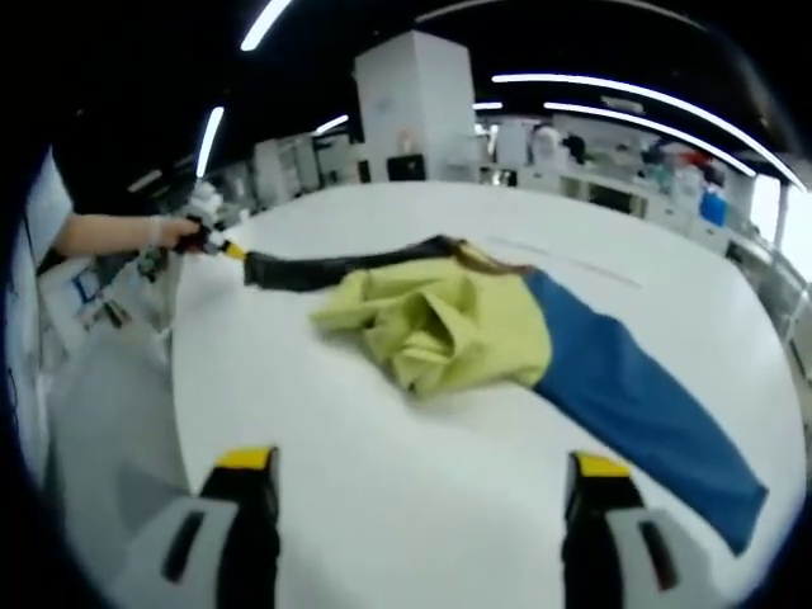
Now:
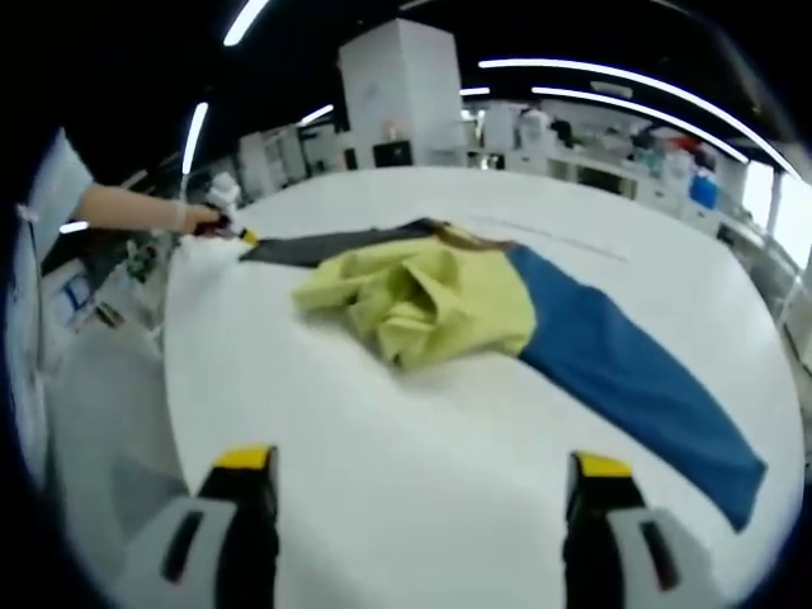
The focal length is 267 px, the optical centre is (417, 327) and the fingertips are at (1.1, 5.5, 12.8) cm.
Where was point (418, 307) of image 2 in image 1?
[434, 337]
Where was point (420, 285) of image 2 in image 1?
[437, 315]
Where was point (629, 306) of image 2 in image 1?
[643, 335]
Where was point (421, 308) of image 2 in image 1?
[438, 339]
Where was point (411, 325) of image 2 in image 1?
[428, 356]
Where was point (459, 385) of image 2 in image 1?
[474, 414]
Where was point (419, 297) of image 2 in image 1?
[436, 327]
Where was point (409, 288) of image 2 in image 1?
[426, 317]
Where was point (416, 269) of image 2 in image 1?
[434, 297]
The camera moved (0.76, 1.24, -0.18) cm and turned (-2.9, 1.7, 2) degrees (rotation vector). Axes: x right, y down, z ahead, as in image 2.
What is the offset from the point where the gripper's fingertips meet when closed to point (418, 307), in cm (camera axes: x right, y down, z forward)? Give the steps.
Match in image 1: (434, 337)
Lens distortion: small
With the camera's turn undone = (434, 337) rotated by (2.9, -1.7, -2) degrees = (426, 323)
Parallax in y = 323 - 307 = 16 px
Pixels from centre = 323 - 327 = -4 px
Depth = (focal length × move down - pixels from centre × move ahead) / parallax = (267 × 1.24 - (-4) × (-0.18)) / 16 = (331.08 - 0.72) / 16 = 330.36 / 16 = 20.6 cm
Right of the camera = (x - centre x) × depth / focal length = (418 - 417) × 20.6 / 267 = 0.1 cm
Down from the camera = (y - centre y) × depth / focal length = (307 - 327) × 20.6 / 267 = -1.5 cm
Offset = (right, down, depth) - fingertips = (0.1, -1.5, 20.6) - (1.1, 5.5, 12.8) = (-1.0, -7.0, 7.8) cm
Between the fingers? no
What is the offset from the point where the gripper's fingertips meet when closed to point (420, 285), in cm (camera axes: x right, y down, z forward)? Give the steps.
Match in image 1: (437, 315)
Lens distortion: small
With the camera's turn undone = (437, 315) rotated by (2.9, -1.7, -2) degrees = (428, 301)
Parallax in y = 301 - 285 = 16 px
Pixels from centre = 301 - 327 = -26 px
Depth = (focal length × move down - pixels from centre × move ahead) / parallax = (267 × 1.24 - (-26) × (-0.18)) / 16 = (331.08 - 4.68) / 16 = 326.4 / 16 = 20.4 cm
Right of the camera = (x - centre x) × depth / focal length = (420 - 417) × 20.4 / 267 = 0.2 cm
Down from the camera = (y - centre y) × depth / focal length = (285 - 327) × 20.4 / 267 = -3.2 cm
Offset = (right, down, depth) - fingertips = (0.2, -3.2, 20.4) - (1.1, 5.5, 12.8) = (-0.9, -8.7, 7.6) cm
Between the fingers? no
